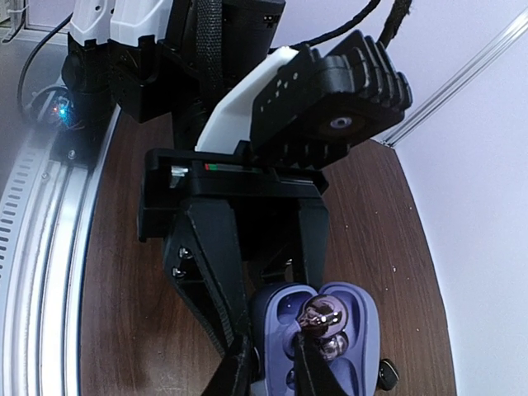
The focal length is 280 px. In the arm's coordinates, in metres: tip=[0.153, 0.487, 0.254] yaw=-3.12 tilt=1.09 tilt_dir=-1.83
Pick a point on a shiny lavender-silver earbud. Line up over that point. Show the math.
Shiny lavender-silver earbud: pixel (323, 318)
Where the gripper would land: (271, 346)
Gap right in the image ≈ 0.013 m
Gap up in the image ≈ 0.009 m
Image right, in the arm's axes = (cos(yaw), sin(yaw)) = (cos(-3.12), sin(-3.12)) = (-1.000, -0.022)
Image up, in the arm's axes = (-sin(yaw), cos(yaw)) = (0.022, -1.000)
Move = gap right · image right + gap up · image up = 0.013 · (-1.000, -0.022) + 0.009 · (0.022, -1.000) = (-0.013, -0.009) m
Target = tip + move = (0.153, 0.487) + (-0.013, -0.009) = (0.140, 0.478) m
Length of the move = √((-0.013)² + (-0.009)²) = 0.016 m
Lined up before the move (within 0.02 m)? 0.016 < 0.02, so yes
